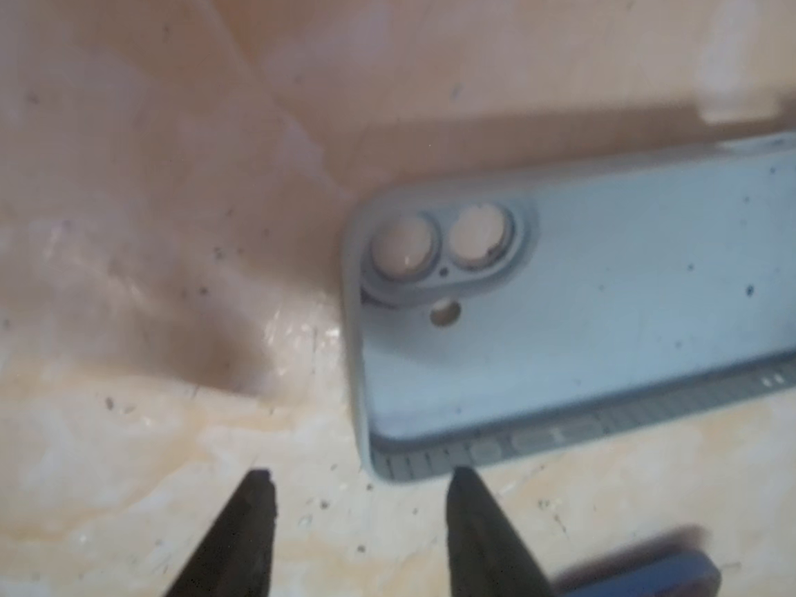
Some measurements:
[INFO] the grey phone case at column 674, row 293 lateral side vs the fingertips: Right.
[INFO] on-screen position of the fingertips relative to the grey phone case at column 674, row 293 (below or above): Below.
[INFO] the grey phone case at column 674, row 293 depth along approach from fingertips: 1.8 in.
